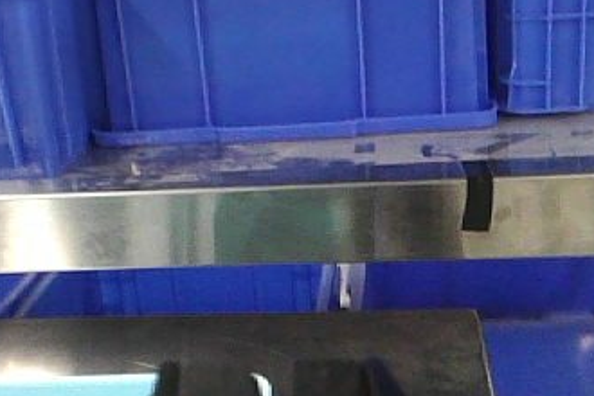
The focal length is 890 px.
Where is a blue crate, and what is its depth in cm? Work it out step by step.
Pixel: (281, 36)
Opposite edges: (104, 46), (483, 19)
Size in pixels = sqrt((483 - 104)^2 + (46 - 19)^2) = 380 px
Actual size: about 32.1 cm
Depth = focal length * actual size / size in pixels = 890 * 32.1 / 380 = 75.2 cm
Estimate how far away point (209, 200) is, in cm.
60.7
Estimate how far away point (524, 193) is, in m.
0.576
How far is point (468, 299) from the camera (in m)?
1.229
